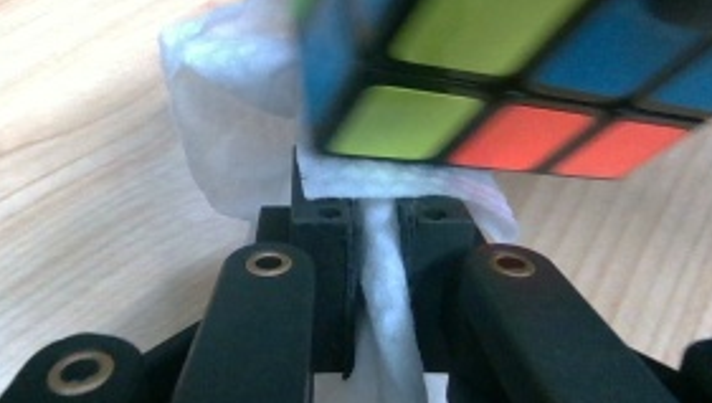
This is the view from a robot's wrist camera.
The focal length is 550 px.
What depth does the camera see the cube at (480, 8) at? Answer in m. Roughly is fine.
Answer:
around 0.05 meters
Straight-line distance, the cube at (480, 8) to the white tissue at (236, 97)? Answer in m. Roughly is fine.
Answer:
around 0.06 meters
How far is the white tissue at (236, 97) from me, looking through this camera? Answer in m. Roughly is fine.
Answer:
around 0.10 meters
Which of these is closer to the viewer: the spot at (340, 313) or the spot at (578, 262)?
Answer:
the spot at (340, 313)
how far is it the spot at (186, 323) to the spot at (267, 153)
Answer in m. Roughly is fine.
Answer:
around 0.05 meters
How far does the spot at (363, 211) lie from the point of view of this shot? Answer in m. Roughly is fine.
Answer:
around 0.09 meters
